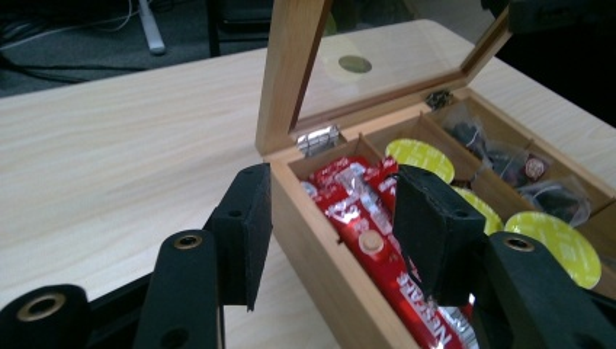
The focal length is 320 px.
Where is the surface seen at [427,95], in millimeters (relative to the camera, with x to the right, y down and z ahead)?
(109, -73, 287)

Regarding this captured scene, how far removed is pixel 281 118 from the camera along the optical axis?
0.206 metres

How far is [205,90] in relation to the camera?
0.386 meters

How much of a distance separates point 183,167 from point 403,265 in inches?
8.71

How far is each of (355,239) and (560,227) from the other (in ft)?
0.448

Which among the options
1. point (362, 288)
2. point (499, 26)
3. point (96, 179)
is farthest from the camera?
point (96, 179)

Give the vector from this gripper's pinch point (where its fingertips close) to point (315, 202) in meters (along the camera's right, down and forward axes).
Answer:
(-0.004, 0.011, 0.094)

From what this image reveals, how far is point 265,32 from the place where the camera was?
42.24 inches

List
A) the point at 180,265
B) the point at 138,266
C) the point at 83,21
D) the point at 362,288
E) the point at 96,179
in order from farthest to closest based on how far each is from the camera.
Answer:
the point at 83,21
the point at 96,179
the point at 138,266
the point at 362,288
the point at 180,265

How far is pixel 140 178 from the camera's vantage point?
0.290m

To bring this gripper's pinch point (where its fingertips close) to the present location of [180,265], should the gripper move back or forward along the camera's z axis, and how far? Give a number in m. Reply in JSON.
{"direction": "back", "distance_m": 0.052}

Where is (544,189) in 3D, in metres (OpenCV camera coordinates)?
(0.187, 0.012, 0.248)

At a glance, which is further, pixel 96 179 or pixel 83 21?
pixel 83 21

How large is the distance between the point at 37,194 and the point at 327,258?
0.853ft

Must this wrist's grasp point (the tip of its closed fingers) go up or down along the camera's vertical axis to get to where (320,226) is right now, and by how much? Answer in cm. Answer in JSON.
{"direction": "down", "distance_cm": 2.4}

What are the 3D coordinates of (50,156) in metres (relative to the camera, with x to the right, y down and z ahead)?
(-0.243, -0.017, 0.295)

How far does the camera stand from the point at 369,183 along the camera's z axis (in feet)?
0.736

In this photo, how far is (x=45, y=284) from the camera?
22.3 centimetres

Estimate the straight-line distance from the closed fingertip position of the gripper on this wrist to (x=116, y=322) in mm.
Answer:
73

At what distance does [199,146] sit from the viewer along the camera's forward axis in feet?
1.063

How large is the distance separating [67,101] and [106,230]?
189 millimetres

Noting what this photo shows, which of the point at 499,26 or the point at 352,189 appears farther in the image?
the point at 499,26

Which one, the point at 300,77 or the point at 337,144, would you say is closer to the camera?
the point at 300,77

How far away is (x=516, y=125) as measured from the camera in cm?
28.2

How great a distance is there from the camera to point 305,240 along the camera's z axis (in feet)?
0.676

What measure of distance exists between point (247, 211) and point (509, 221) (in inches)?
7.80

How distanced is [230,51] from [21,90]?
913mm
